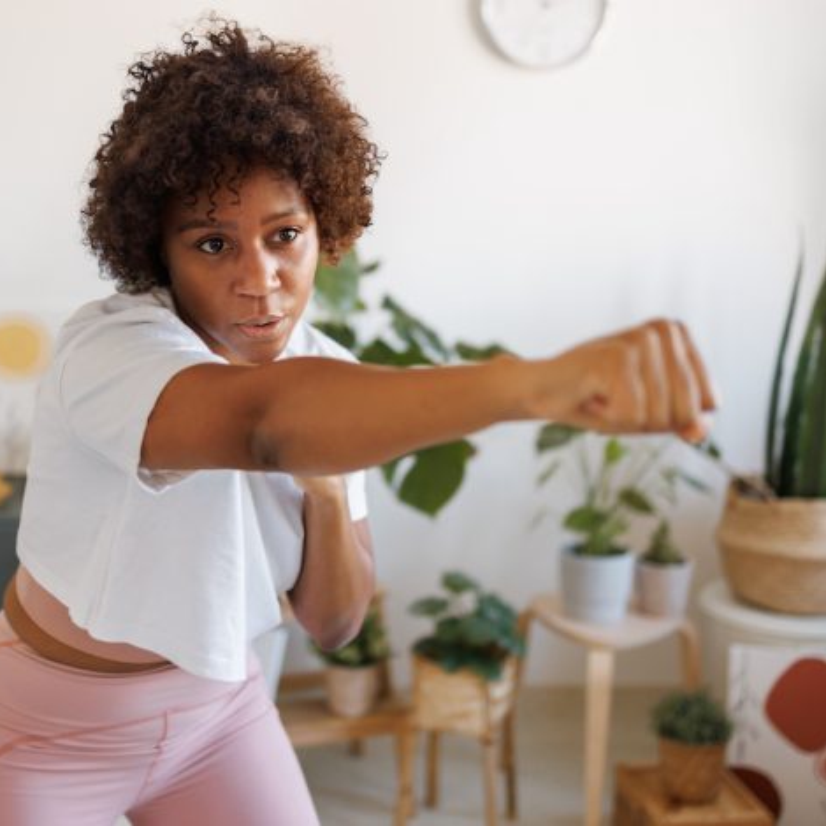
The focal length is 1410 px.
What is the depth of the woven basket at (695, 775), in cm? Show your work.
Edge pixels: (691, 743), (691, 806)
True size ≈ 12.1 cm
Size in pixels = 806 − 743 = 63 px
Depth = focal length × true size / size in pixels = 1410 × 12.1 / 63 = 270.8 cm
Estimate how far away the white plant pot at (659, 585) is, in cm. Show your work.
Edge pixels: (633, 587), (690, 587)
True size ≈ 12.4 cm
Size in pixels = 690 − 633 = 57 px
Depth = focal length × true size / size in pixels = 1410 × 12.4 / 57 = 306.7 cm
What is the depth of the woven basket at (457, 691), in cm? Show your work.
Edge pixels: (412, 695), (514, 695)
True size ≈ 20.8 cm
Size in pixels = 514 − 412 = 102 px
Depth = focal length × true size / size in pixels = 1410 × 20.8 / 102 = 287.5 cm
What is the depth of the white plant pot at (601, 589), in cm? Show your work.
Edge pixels: (597, 554), (597, 623)
True size ≈ 14.7 cm
Size in pixels = 623 − 554 = 69 px
Depth = focal length × true size / size in pixels = 1410 × 14.7 / 69 = 300.4 cm
